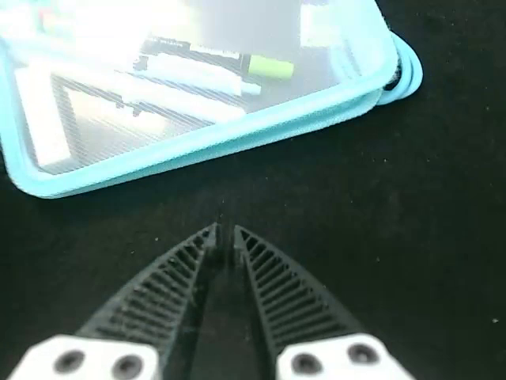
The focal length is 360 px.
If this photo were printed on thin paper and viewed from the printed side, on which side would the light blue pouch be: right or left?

Left.

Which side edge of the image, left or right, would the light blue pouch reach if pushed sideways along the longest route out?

Right.

